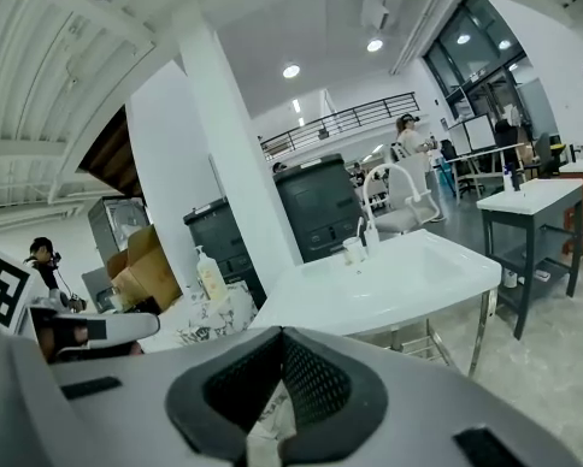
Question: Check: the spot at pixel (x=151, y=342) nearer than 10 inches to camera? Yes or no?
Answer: No

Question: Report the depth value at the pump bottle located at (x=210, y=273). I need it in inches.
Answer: 34.6 inches

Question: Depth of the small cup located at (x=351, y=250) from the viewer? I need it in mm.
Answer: 738 millimetres

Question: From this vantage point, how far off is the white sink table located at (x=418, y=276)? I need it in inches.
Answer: 18.8 inches

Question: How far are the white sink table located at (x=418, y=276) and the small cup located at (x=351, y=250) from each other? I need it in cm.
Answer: 29.8 centimetres

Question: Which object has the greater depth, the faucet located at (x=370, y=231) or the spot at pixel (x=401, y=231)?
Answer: The spot at pixel (x=401, y=231)

